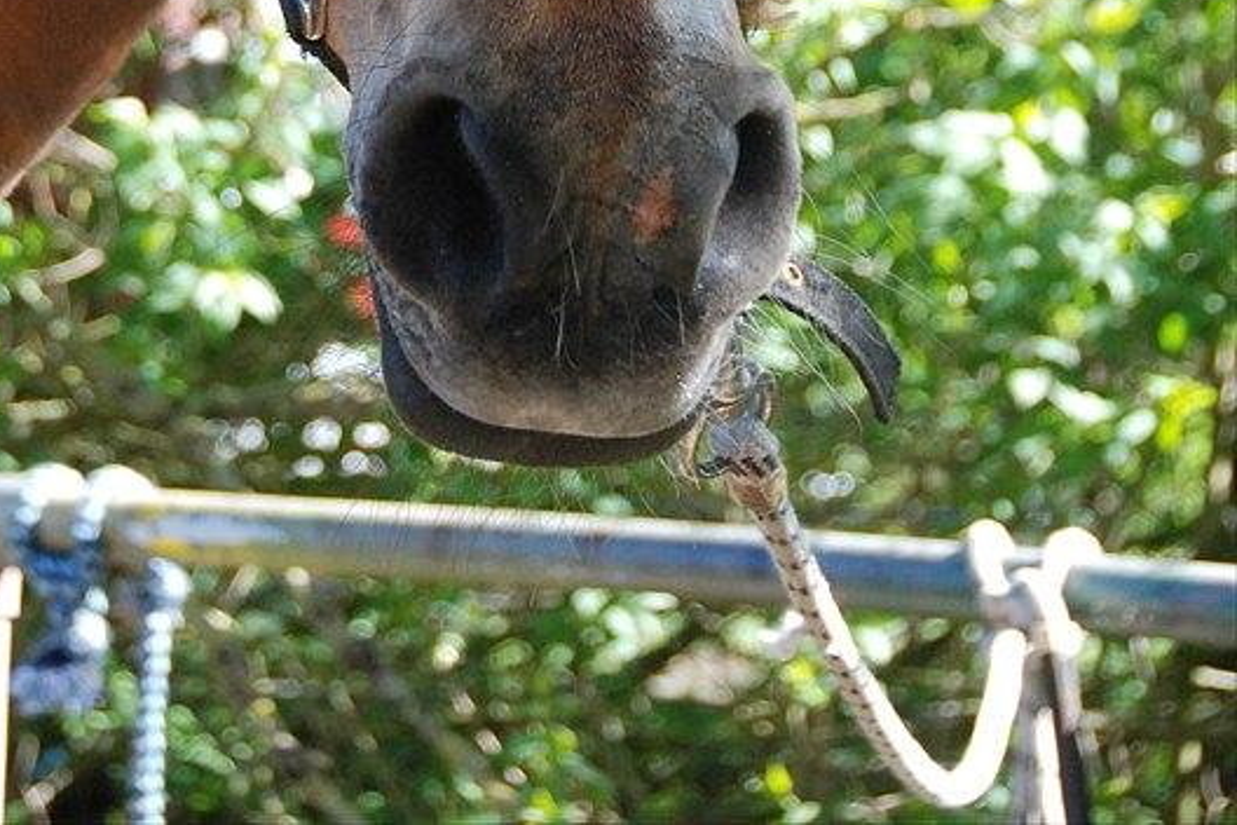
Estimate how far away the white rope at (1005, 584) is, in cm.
306.7
